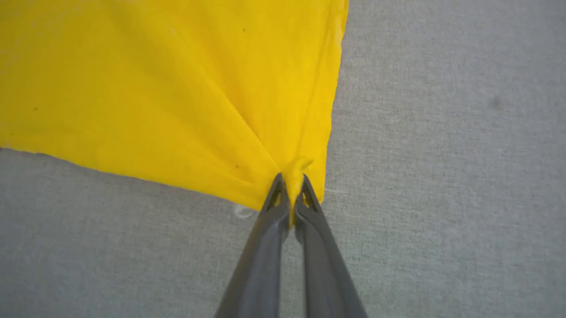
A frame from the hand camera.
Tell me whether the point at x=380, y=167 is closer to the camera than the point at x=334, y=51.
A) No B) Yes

B) Yes

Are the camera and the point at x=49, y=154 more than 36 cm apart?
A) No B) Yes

A) No

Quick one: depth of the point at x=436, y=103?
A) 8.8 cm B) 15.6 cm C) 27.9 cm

B) 15.6 cm

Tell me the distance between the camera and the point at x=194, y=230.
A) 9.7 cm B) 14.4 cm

B) 14.4 cm

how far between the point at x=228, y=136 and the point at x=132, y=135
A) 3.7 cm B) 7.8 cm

B) 7.8 cm

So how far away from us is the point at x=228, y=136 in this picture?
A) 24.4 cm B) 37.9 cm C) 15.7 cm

C) 15.7 cm

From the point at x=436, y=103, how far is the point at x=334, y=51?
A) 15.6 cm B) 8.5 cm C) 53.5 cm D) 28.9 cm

B) 8.5 cm

